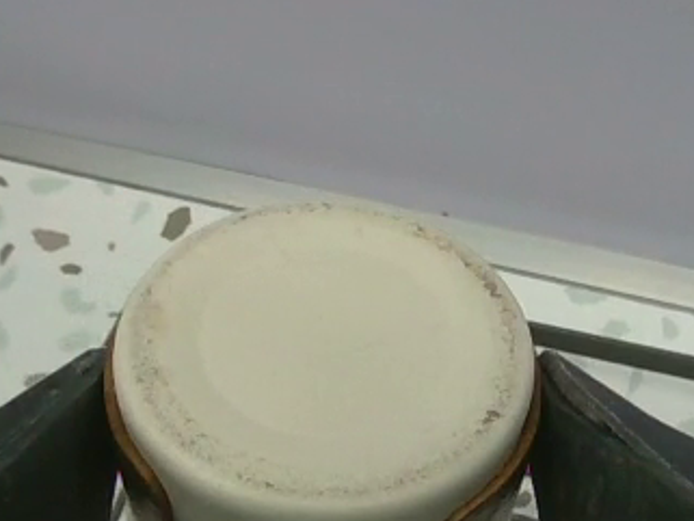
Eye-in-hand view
How far into the scene is the spot at pixel x=351, y=305, counting from the camera (mm)? Depth: 124 mm.
How far into the scene is the spot at pixel x=364, y=364, counting from the camera (mm)? Depth: 117 mm.
How far into the scene is the spot at pixel x=509, y=418, counting from the camera (mm)? Depth: 114 mm.
How far into the scene is the spot at pixel x=182, y=221, counting from the camera (mm)? Depth: 406 mm.
How far into the scene is the spot at pixel x=189, y=290, counting from the camera (mm)? Depth: 123 mm.
How far into the scene is the spot at pixel x=243, y=91, counting from the camera (mm)? Depth: 401 mm.
What depth would a depth sensor at the camera report for the spot at pixel x=459, y=390 (mm)? I'd say 116 mm.
